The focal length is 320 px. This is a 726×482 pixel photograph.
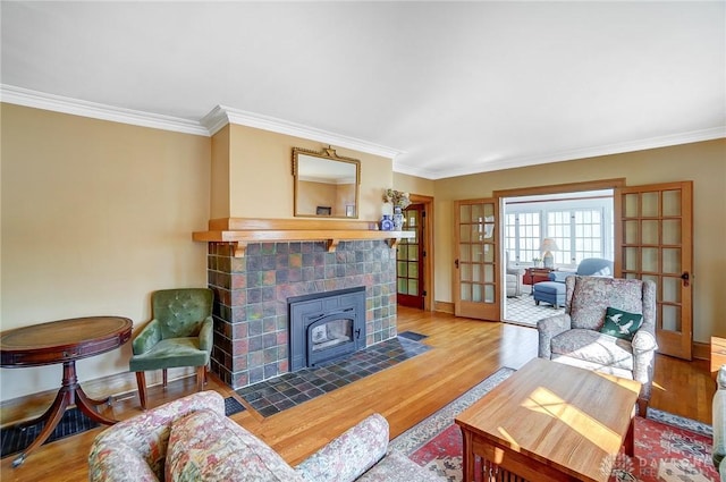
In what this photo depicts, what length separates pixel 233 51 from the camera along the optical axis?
1974 millimetres

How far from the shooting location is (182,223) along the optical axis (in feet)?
10.4

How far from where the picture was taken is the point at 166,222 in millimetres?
3066

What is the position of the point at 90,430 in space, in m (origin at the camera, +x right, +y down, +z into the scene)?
(-1.94, 1.34, 2.30)

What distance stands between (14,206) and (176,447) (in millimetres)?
2660

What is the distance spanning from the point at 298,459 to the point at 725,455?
6.94 ft

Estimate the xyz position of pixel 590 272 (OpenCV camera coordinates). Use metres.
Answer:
(4.23, 0.59, 6.04)

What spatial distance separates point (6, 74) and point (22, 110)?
13.5 inches

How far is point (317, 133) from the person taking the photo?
3447 mm

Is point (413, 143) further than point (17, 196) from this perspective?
Yes

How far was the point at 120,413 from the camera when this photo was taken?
251cm

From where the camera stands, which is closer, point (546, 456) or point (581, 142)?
point (546, 456)

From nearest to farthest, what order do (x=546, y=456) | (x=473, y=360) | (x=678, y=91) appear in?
(x=546, y=456) < (x=678, y=91) < (x=473, y=360)

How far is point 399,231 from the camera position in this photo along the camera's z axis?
163 inches

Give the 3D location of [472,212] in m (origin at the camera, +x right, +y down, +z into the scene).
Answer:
(1.83, -0.47, 5.44)

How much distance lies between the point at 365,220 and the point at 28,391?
10.8ft

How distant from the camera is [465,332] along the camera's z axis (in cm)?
453

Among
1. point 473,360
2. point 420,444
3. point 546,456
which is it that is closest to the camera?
point 546,456

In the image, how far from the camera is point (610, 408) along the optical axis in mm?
1780

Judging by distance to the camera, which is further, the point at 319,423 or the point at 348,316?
the point at 348,316

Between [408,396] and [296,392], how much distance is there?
3.20ft

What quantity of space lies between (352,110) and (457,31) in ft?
4.20

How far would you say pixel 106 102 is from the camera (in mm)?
2652
